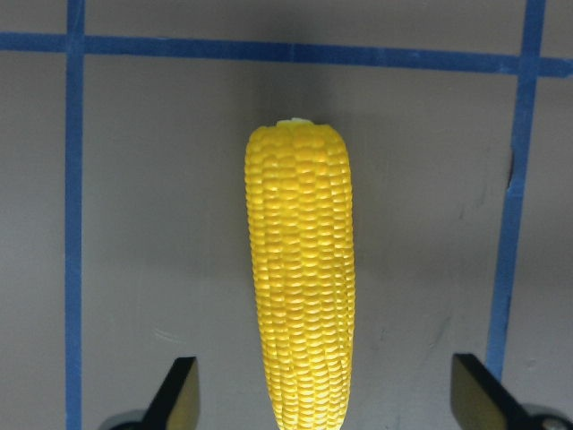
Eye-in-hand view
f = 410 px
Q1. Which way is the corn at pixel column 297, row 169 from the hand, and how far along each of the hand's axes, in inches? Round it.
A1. Left 0 in, then up 3 in, then forward 1 in

